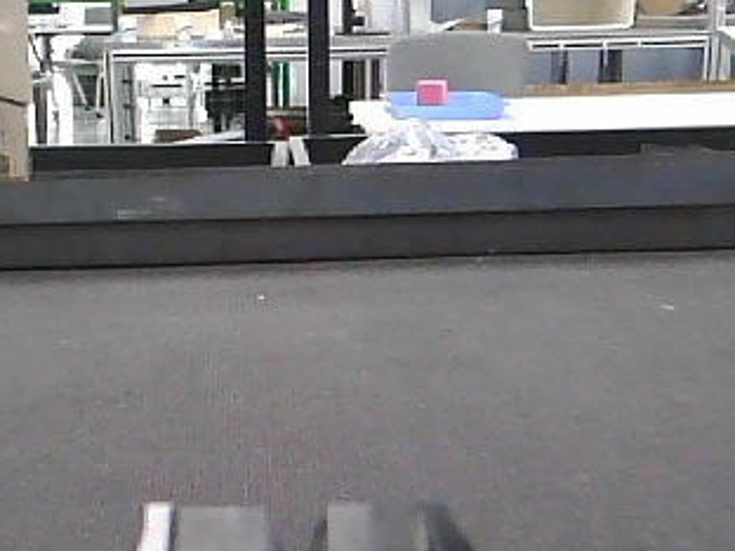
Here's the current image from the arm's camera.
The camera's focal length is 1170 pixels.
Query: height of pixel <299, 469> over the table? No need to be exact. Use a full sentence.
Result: Relative to the table, the height of pixel <299, 469> is 0 cm.
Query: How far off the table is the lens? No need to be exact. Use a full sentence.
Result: The lens's height over the table is 24 cm.
